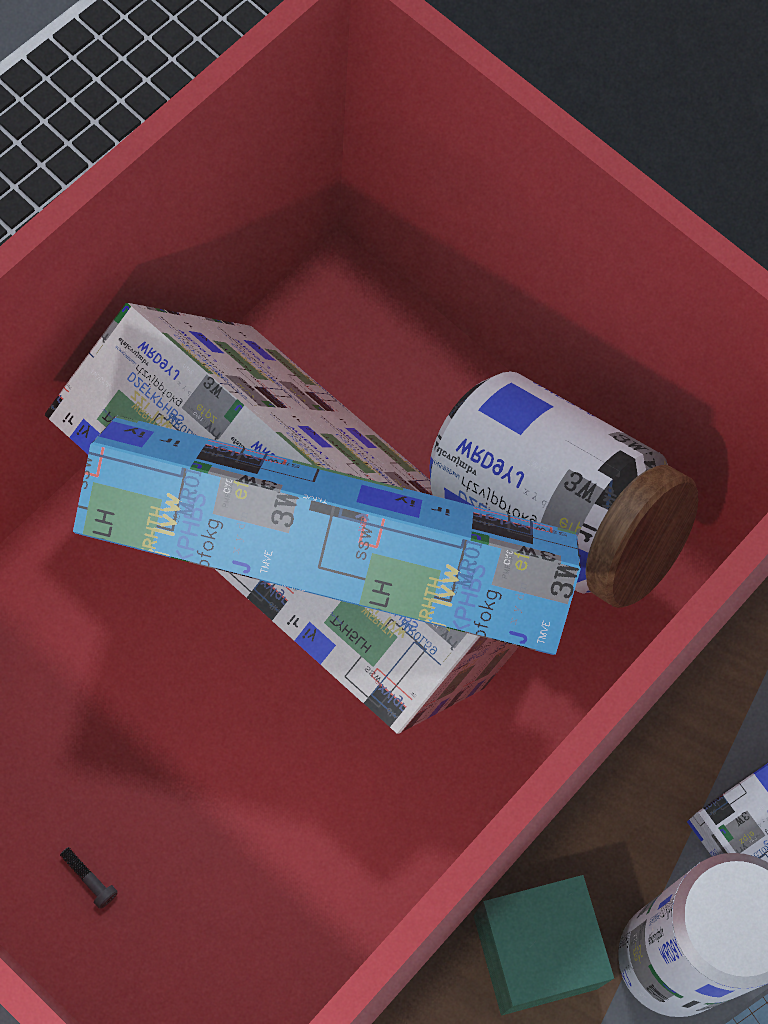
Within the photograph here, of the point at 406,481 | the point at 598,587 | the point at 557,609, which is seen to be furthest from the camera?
the point at 406,481

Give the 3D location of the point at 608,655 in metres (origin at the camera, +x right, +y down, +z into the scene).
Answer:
(0.110, 0.071, 0.885)

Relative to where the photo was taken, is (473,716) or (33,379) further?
(473,716)

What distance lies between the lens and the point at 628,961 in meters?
0.81

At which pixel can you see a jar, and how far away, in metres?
(567, 482), 0.780 metres

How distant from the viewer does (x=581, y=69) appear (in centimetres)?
169.4

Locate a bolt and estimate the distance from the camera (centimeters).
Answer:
[89,879], 82.5 centimeters

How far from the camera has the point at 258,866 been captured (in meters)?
0.84

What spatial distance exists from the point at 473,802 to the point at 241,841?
0.11 meters

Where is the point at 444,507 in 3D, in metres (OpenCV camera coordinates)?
(0.024, -0.002, 0.721)

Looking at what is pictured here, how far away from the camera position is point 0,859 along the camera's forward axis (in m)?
0.83

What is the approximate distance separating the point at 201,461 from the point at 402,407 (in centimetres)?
24.1

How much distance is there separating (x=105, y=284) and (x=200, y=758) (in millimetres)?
232

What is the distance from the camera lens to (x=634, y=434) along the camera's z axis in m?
0.89

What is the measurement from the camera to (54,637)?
87.4 cm

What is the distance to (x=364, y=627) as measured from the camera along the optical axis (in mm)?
738

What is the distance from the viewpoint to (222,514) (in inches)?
27.36

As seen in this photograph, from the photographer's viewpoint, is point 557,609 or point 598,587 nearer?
point 557,609

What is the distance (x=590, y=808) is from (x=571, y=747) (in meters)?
0.23
